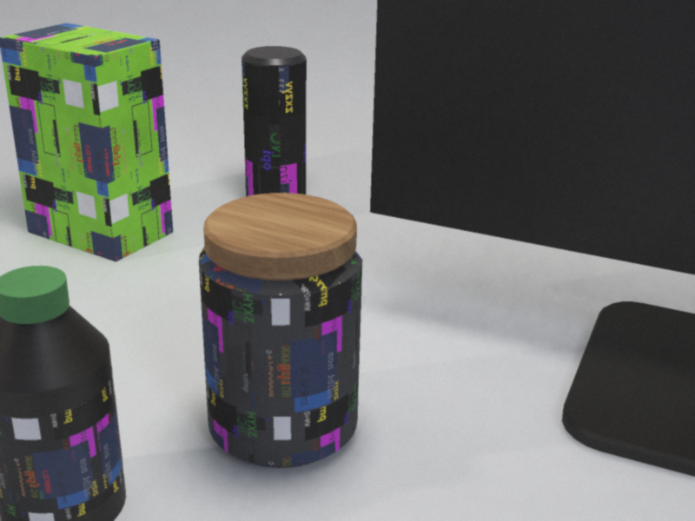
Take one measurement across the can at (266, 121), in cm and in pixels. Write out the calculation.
Actual span: about 5.2 cm
Edge pixels: (243, 121), (306, 121)
Apparent span = 306 - 243 = 63 px
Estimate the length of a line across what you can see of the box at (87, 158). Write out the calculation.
Actual span: about 17.6 cm
Edge pixels: (78, 25), (95, 255)
Apparent span = sqrt((95 - 78)^2 + (255 - 25)^2) = 231 px
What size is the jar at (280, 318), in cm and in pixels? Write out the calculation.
Actual span: about 14.4 cm
Edge pixels: (280, 193), (280, 467)
Apparent span = 467 - 193 = 274 px
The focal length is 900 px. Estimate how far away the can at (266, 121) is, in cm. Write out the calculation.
Distance from the camera = focal length * actual span / apparent span = 900 * 5.2 / 63 = 74.3 cm
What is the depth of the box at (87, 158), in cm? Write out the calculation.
Distance from the camera = focal length * actual span / apparent span = 900 * 17.6 / 231 = 68.6 cm
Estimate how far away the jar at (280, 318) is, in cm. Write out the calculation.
Distance from the camera = focal length * actual span / apparent span = 900 * 14.4 / 274 = 47.3 cm
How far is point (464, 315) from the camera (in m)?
0.63
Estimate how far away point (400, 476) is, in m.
0.47
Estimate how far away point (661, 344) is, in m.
0.58
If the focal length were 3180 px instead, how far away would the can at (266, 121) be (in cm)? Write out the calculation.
Distance from the camera = focal length * actual span / apparent span = 3180 * 5.2 / 63 = 262.5 cm
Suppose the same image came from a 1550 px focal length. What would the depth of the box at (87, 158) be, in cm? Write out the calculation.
Distance from the camera = focal length * actual span / apparent span = 1550 * 17.6 / 231 = 118.1 cm
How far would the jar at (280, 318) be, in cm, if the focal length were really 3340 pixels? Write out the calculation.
Distance from the camera = focal length * actual span / apparent span = 3340 * 14.4 / 274 = 175.5 cm
